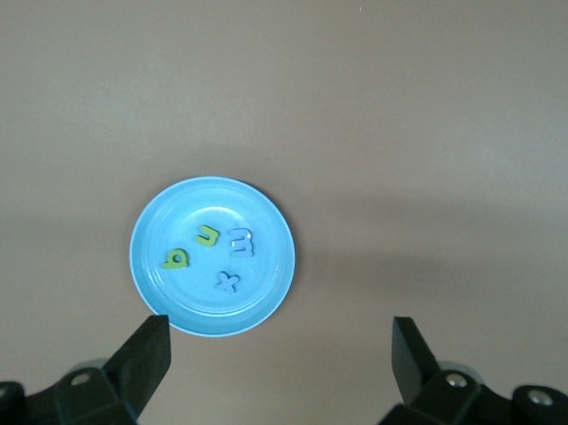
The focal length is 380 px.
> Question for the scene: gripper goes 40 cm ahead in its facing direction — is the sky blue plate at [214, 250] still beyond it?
Nope
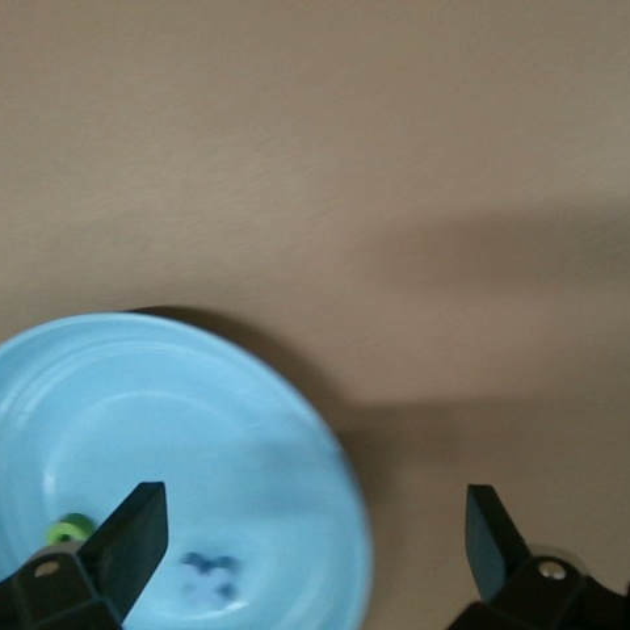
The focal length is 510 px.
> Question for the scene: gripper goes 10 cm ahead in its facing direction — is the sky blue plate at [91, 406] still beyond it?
Nope
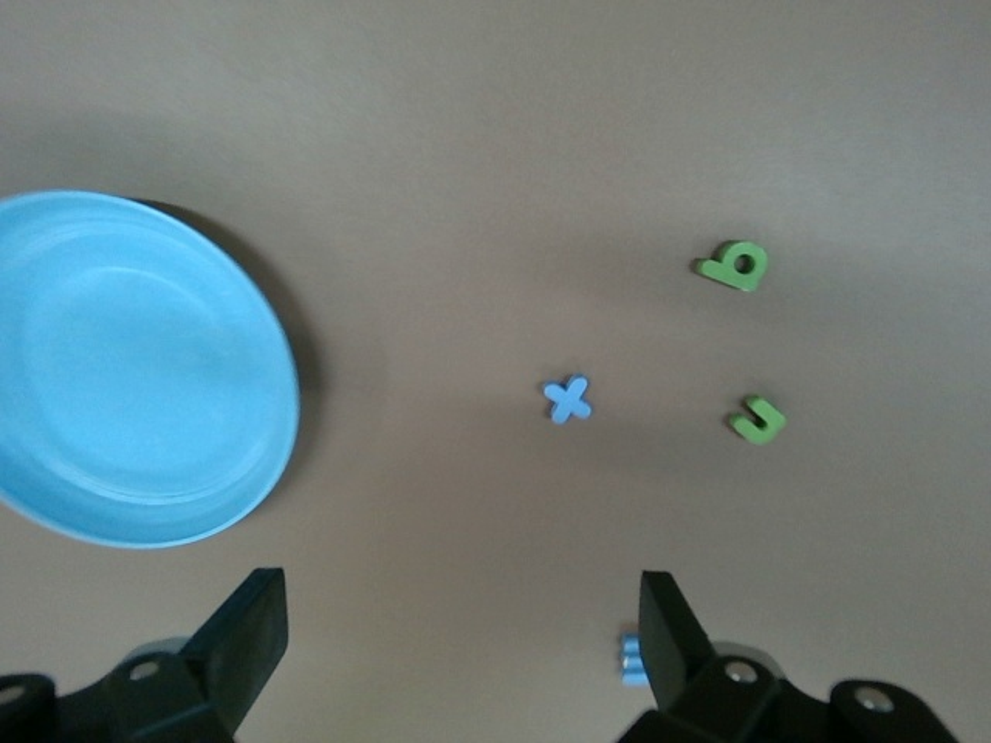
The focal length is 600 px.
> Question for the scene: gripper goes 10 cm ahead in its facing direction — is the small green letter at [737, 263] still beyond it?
Yep
